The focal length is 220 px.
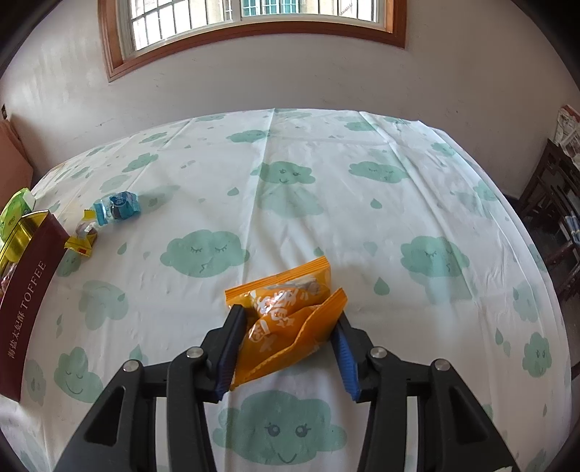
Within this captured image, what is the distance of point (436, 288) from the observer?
5.23 inches

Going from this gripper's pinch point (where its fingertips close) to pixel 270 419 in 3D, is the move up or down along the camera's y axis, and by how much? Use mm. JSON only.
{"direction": "down", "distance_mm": 50}

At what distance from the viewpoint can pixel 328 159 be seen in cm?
24.0

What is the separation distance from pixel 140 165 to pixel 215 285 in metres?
0.26

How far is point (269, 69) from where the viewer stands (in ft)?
2.48

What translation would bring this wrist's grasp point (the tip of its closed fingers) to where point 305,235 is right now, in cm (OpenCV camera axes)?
(1.4, -4.8, 3.8)

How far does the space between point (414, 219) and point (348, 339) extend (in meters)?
0.15

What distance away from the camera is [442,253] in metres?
0.15

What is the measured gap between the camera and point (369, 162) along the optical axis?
0.24 metres

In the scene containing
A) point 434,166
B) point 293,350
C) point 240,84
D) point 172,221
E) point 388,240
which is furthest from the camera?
point 240,84

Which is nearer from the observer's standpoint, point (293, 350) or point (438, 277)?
point (293, 350)

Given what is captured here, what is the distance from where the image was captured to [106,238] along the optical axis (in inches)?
6.91

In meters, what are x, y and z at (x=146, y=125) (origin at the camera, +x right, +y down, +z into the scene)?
(-0.788, -0.709, 0.929)

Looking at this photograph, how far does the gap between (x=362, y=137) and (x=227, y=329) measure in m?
0.31

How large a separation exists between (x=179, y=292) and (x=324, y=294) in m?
0.10

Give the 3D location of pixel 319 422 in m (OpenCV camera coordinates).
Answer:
(0.017, 0.088, 0.089)

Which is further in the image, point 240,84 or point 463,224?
point 240,84

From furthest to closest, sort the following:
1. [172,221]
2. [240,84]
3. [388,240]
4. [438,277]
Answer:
[240,84] > [172,221] > [388,240] > [438,277]

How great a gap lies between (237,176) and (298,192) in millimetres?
70

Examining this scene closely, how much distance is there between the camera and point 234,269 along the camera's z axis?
0.490ft

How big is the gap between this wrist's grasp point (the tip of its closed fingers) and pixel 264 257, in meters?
0.04

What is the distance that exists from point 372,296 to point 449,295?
64 mm

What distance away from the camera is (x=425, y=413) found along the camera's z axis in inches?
1.99

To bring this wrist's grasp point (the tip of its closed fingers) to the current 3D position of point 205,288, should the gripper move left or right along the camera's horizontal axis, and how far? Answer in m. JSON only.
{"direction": "left", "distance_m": 0.055}

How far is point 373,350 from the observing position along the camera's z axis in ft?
0.24

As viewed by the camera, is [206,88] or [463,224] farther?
[206,88]

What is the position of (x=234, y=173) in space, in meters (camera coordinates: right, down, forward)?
(-0.055, -0.083, 0.225)
